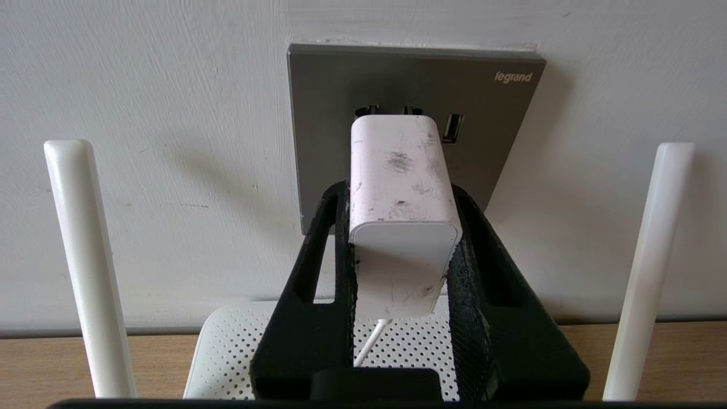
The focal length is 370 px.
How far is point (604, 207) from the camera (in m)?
0.188
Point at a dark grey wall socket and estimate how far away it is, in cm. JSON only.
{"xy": [466, 87], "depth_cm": 12.9}
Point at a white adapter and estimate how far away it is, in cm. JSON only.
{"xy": [405, 229], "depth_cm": 9.7}
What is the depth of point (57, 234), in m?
0.181
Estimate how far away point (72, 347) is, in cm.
22.9
